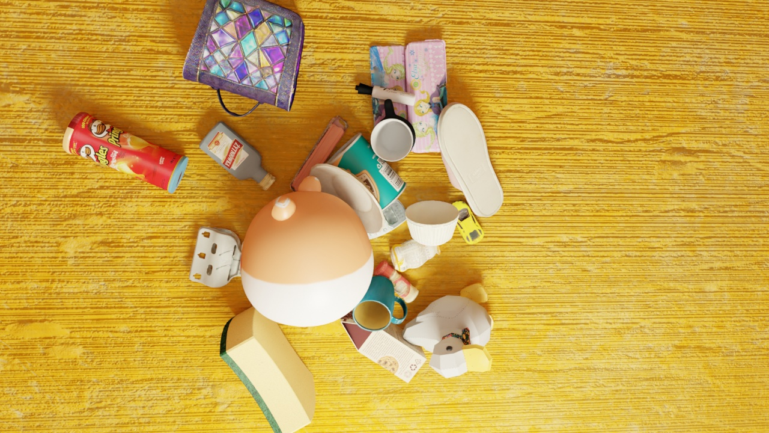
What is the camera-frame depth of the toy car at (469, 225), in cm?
123.2
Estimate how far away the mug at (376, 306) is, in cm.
118.1
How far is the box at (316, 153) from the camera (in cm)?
116.0
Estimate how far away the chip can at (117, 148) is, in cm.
110.0
